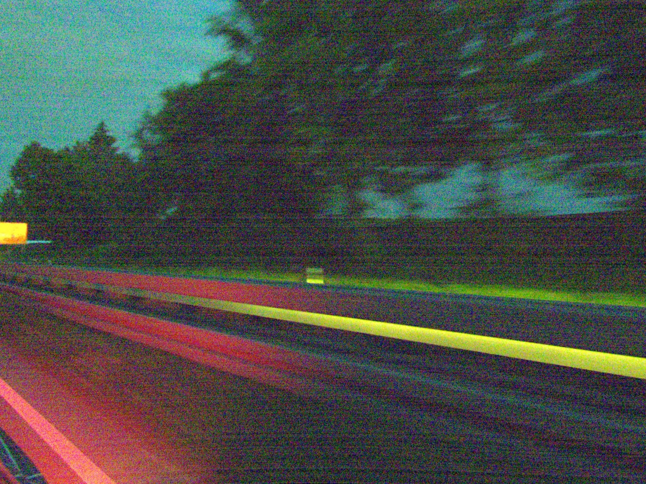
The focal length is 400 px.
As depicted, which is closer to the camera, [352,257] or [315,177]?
[352,257]

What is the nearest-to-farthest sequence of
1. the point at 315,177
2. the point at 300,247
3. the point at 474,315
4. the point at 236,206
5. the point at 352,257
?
the point at 474,315 < the point at 352,257 < the point at 315,177 < the point at 300,247 < the point at 236,206

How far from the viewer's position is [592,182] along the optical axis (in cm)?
1456

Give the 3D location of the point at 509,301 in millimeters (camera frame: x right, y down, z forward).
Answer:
(6416, 1991, 13890)

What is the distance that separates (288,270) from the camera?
23292 mm

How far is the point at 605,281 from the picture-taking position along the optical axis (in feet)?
42.9

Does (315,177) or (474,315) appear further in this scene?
(315,177)

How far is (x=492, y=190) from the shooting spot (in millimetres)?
17284

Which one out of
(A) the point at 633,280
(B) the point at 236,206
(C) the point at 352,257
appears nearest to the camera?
(A) the point at 633,280

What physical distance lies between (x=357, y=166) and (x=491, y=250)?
7486mm

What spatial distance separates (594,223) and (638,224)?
2.99 m

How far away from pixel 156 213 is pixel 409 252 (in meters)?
27.2

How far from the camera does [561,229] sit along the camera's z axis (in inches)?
655

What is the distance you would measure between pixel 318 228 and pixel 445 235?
22.5 ft

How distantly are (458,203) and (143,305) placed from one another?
1329 centimetres

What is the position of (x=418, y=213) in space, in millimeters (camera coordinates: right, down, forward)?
(4851, -1398, 20427)

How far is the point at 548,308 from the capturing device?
1284cm

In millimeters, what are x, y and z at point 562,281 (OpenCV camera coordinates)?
(8186, 1304, 13826)

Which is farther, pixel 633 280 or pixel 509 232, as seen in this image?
pixel 509 232

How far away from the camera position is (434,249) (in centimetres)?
1807

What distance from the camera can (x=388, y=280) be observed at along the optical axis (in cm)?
1811

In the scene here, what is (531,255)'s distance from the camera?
1574 centimetres

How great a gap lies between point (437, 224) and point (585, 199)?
567cm
